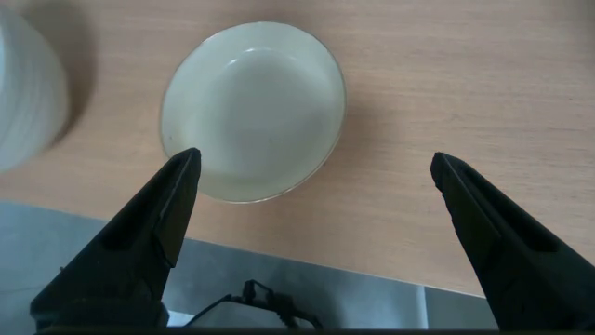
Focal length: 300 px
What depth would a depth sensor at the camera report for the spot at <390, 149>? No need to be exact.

The depth is 23 centimeters.

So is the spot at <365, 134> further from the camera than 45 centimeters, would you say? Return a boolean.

False

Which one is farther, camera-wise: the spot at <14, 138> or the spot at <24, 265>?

The spot at <24, 265> is the more distant one.

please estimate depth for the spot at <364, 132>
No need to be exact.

It's 23 centimeters away.

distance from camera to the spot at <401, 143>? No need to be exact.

Estimated at 22 centimeters.

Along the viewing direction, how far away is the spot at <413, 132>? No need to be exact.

About 22 centimeters.

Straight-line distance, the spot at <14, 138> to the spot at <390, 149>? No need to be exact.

30 centimeters

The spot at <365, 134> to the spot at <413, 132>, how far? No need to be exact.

Looks like 3 centimeters.

